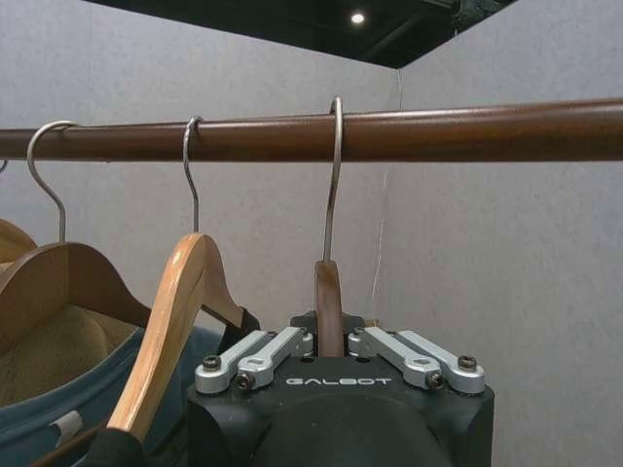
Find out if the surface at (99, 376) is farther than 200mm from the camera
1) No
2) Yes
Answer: 2
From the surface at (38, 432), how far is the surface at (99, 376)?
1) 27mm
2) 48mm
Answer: 2
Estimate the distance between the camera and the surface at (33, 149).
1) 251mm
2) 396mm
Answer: 1
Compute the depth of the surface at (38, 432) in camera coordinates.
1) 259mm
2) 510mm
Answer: 1
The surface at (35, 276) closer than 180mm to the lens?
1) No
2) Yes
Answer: 1
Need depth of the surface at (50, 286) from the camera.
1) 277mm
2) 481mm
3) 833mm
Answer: 1
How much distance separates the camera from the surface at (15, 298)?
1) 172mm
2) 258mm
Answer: 2
